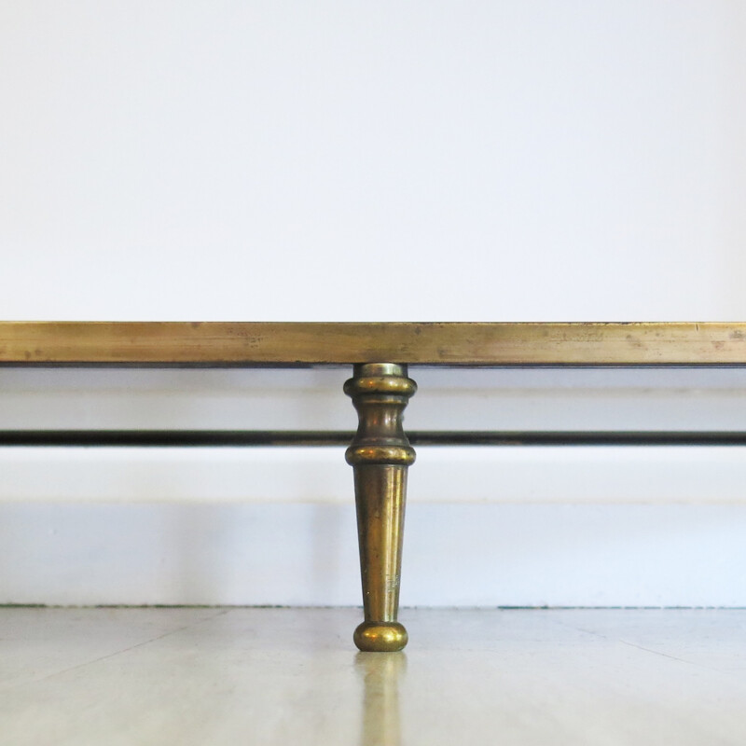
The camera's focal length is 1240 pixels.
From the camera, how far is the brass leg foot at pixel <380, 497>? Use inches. 25.4
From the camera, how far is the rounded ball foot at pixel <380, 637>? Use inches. 25.0
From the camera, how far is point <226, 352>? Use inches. 25.9
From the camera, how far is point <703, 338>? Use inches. 26.0
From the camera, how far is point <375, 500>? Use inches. 25.4
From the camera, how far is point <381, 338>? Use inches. 25.9
